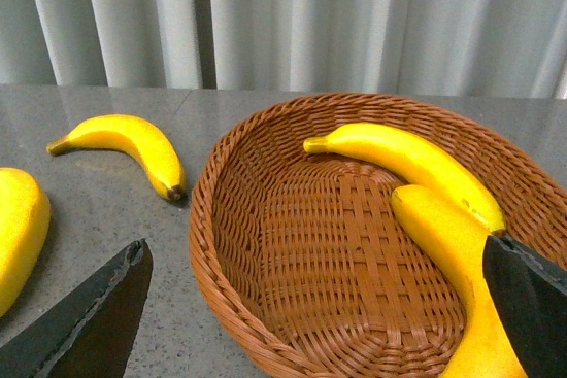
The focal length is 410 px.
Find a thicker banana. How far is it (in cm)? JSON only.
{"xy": [482, 370], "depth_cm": 18.2}
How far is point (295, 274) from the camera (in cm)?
28.8
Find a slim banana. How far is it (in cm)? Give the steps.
Location: (393, 148)
Endpoints: (333, 131), (496, 201)
Apparent size = √((496 − 333)² + (201 − 131)²) = 177 px
Actual size ≈ 15.8 cm
Distance from the camera = focal length × actual size ÷ apparent size = 410 × 15.8 ÷ 177 = 36.6 cm
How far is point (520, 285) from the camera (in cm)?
8.7
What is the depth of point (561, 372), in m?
0.077
